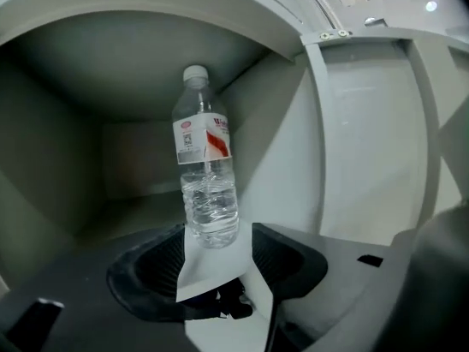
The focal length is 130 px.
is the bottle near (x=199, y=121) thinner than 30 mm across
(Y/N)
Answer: N.
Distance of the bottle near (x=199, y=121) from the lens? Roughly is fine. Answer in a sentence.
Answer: The z-distance from the camera to the bottle near (x=199, y=121) is 130 mm.
